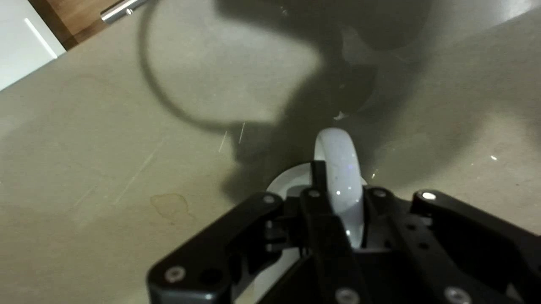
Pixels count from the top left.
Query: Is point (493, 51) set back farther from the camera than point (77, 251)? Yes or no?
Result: no
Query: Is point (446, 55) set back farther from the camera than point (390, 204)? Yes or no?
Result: yes
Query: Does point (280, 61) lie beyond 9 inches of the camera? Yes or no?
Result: no
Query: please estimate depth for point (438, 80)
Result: about 7.1 inches
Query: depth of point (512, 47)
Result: about 6.7 inches
